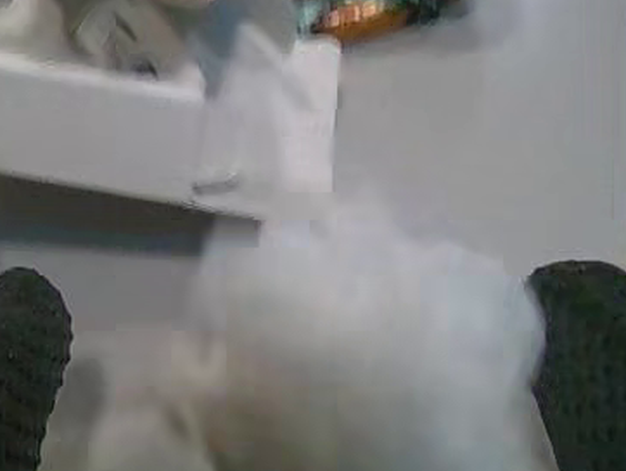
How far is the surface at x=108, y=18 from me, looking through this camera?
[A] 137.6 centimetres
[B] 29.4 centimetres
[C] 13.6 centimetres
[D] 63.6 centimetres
C
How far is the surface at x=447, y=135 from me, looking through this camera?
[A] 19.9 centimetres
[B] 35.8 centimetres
A
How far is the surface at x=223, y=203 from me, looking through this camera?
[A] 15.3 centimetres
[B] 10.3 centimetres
A
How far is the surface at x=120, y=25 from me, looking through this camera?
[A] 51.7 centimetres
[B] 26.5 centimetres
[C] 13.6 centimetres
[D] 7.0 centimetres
C
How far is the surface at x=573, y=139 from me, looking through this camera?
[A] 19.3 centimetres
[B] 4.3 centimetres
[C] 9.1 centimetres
A
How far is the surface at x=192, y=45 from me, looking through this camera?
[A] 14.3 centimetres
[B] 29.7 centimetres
A
